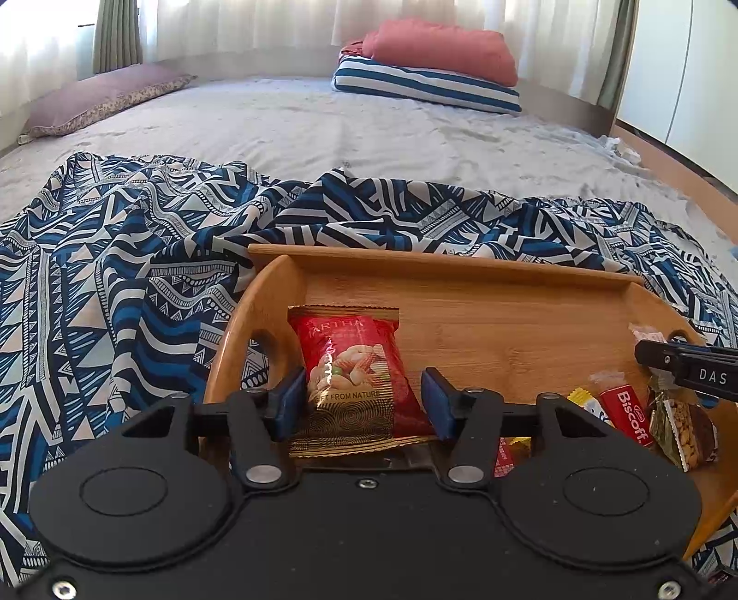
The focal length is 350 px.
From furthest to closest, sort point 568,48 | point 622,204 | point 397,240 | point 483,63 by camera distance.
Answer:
point 568,48 → point 483,63 → point 622,204 → point 397,240

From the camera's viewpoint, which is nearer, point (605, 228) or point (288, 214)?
point (288, 214)

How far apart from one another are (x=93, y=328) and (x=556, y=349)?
31.5 centimetres

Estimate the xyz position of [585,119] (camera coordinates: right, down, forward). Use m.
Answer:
(1.063, -0.833, 1.273)

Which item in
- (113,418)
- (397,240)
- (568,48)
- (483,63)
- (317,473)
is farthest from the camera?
(568,48)

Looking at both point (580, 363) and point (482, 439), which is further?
point (580, 363)

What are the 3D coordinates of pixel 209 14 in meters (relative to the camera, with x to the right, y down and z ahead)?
(-0.661, -1.158, 0.973)

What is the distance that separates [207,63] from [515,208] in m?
1.459

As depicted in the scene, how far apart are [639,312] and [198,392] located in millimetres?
361

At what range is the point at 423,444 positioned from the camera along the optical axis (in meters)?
0.132

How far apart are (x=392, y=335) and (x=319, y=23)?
1.434m

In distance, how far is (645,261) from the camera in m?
0.347

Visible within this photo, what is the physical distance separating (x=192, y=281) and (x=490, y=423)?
212 millimetres

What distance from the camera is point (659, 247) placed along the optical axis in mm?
369

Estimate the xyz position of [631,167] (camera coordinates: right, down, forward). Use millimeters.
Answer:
(806, -374, 768)

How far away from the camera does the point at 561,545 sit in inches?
1.43

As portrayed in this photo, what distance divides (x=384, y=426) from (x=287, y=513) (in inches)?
3.16

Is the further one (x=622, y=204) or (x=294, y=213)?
(x=622, y=204)

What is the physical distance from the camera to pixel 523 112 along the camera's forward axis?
1.115 metres

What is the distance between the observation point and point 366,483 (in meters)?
0.058

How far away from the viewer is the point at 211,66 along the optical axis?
1.140m

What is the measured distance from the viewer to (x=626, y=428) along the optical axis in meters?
0.152

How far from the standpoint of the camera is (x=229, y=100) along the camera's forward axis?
781 mm
